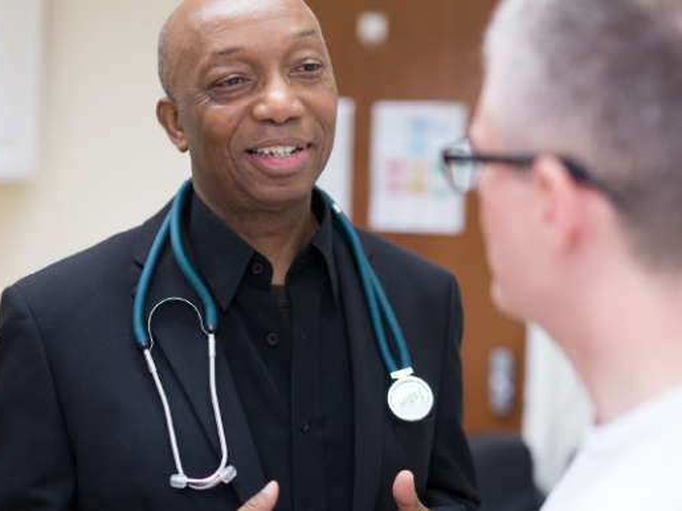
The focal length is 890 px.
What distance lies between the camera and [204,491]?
1.23 m

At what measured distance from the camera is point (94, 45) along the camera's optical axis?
9.71 feet

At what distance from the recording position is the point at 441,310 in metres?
1.54

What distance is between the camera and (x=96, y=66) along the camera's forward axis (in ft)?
9.71

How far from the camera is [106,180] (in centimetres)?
298

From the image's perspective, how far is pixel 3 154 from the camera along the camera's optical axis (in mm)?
2849

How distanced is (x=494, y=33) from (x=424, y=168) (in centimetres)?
245

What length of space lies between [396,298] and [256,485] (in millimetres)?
418

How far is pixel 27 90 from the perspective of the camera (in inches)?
114

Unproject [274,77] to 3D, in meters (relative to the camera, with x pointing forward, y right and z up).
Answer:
(1.35, -0.10, 0.27)

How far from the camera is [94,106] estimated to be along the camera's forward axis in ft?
9.75

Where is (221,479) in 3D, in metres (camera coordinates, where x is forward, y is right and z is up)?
(1.20, -0.16, -0.30)

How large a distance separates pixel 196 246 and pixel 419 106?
2.00 metres

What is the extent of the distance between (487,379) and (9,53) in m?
2.02

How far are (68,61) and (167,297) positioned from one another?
1924 mm

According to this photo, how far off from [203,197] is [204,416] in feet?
1.22

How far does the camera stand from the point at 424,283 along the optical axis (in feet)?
5.06

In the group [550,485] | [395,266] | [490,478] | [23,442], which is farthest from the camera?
[550,485]

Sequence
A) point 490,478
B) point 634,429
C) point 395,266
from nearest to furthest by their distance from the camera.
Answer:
point 634,429, point 395,266, point 490,478

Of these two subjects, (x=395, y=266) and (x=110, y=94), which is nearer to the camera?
(x=395, y=266)

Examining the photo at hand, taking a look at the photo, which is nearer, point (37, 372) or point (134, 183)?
point (37, 372)

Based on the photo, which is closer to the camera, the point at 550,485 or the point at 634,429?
the point at 634,429

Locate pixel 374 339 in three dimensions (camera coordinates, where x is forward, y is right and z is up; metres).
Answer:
(1.42, 0.05, -0.13)
